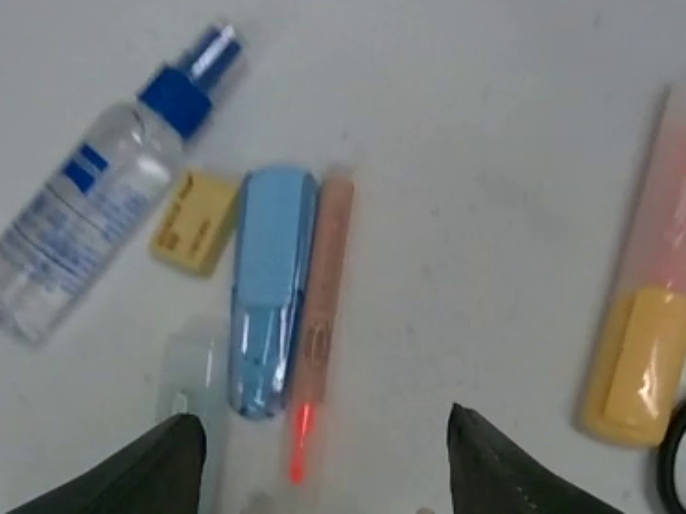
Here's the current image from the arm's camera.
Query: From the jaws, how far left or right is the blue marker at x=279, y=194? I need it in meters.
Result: Left 0.018m.
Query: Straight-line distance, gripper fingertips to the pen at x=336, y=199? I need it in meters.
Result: 0.115m.
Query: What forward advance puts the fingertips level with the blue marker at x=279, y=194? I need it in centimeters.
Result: 11.1cm.
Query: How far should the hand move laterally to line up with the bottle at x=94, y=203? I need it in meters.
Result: Left 0.079m.
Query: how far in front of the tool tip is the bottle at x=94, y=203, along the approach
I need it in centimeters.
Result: 10.8cm.
